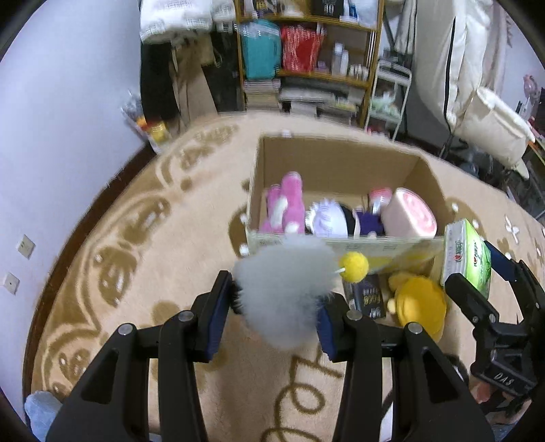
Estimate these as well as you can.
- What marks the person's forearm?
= dark tattoos
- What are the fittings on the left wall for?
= plugging in electrical devices
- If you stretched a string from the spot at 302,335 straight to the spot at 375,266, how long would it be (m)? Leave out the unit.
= 0.181
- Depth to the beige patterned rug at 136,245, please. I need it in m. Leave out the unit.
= 0.288
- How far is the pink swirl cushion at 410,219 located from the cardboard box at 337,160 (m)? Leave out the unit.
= 0.129
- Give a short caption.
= A black gripper is in front of a fluffy white item near an open box of colorful soft toys.
